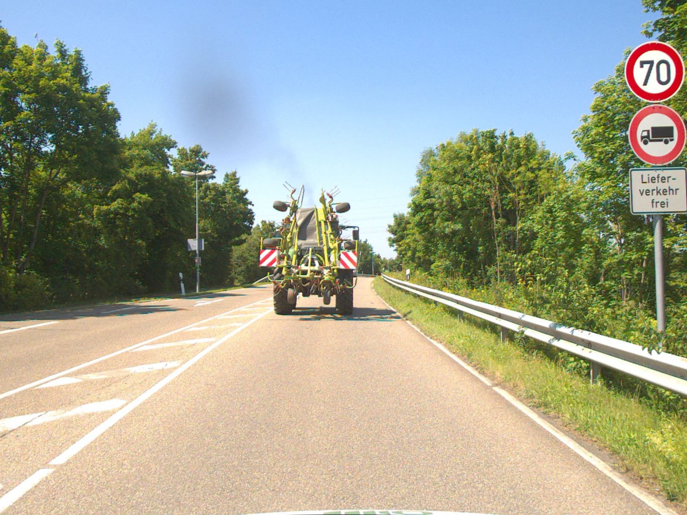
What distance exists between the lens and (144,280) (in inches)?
1735

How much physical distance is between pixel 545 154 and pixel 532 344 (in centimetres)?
2902

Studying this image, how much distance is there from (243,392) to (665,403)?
445 cm

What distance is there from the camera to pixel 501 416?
6.94 metres

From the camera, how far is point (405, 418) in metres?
6.71

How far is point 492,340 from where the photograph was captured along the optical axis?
38.2 feet

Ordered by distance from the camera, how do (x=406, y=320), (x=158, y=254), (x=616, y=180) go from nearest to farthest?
(x=406, y=320) → (x=616, y=180) → (x=158, y=254)

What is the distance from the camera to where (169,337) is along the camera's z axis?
539 inches

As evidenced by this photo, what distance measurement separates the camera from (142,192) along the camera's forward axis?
39.2 metres

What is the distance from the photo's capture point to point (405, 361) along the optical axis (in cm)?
1053

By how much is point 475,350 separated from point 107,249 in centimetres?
3076

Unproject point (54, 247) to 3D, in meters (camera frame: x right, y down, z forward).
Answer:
(-13.20, -0.44, 31.57)

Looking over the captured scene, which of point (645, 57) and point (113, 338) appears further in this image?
point (113, 338)

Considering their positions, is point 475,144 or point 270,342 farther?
point 475,144

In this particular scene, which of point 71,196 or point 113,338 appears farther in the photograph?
point 71,196

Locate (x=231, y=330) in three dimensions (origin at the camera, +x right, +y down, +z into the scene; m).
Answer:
(-2.46, 1.53, 15.19)

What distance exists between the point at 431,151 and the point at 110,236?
21.1 meters

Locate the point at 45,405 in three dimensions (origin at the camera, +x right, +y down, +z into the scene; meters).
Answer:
(-3.14, 1.49, 7.31)

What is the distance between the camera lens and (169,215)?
42177 mm

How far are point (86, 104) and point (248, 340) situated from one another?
20.1m

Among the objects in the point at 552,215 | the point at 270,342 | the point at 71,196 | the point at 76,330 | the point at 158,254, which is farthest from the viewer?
the point at 158,254

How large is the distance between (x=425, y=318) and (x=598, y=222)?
333 inches

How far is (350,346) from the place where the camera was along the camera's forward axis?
1233cm
